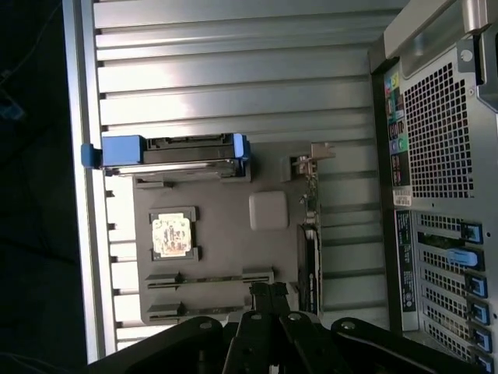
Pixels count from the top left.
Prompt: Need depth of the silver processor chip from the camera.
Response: 34.9 cm

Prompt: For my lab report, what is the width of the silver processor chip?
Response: 4.4 cm

